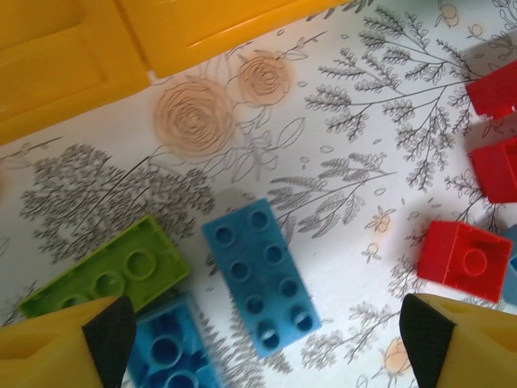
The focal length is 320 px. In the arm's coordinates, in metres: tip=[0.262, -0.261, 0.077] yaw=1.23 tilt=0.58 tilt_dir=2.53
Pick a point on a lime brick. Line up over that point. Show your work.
Lime brick: at (105, 273)
Where the gripper would land: (249, 285)
Offset right in the image ≈ -0.061 m
Offset up in the image ≈ 0.006 m
Image right, in the arm's axes = (cos(yaw), sin(yaw)) = (cos(1.23), sin(1.23)) = (0.334, 0.942)
Image up, in the arm's axes = (-sin(yaw), cos(yaw)) = (-0.942, 0.334)
Move = offset right × image right + offset up × image up = -0.061 × (0.334, 0.942) + 0.006 × (-0.942, 0.334) = (-0.026, -0.055) m
Goal = tip + move = (0.262, -0.261) + (-0.026, -0.055) = (0.236, -0.316) m
Distance to move = √((-0.026)² + (-0.055)²) = 0.061 m
Lined up already (within 0.02 m)? 0.061 ≥ 0.02, so no
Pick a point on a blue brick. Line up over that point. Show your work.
Blue brick: at (260, 275)
Where the gripper would land: (249, 285)
Offset right in the image ≈ 0.005 m
Offset up in the image ≈ 0.004 m
Image right, in the arm's axes = (cos(yaw), sin(yaw)) = (cos(1.23), sin(1.23)) = (0.334, 0.942)
Image up, in the arm's axes = (-sin(yaw), cos(yaw)) = (-0.942, 0.334)
Move = offset right × image right + offset up × image up = 0.005 × (0.334, 0.942) + 0.004 × (-0.942, 0.334) = (-0.002, 0.006) m
Goal = tip + move = (0.262, -0.261) + (-0.002, 0.006) = (0.260, -0.255) m
Distance to move = √((-0.002)² + 0.006²) = 0.006 m
Lined up already (within 0.02 m)? 0.006 < 0.02, so yes
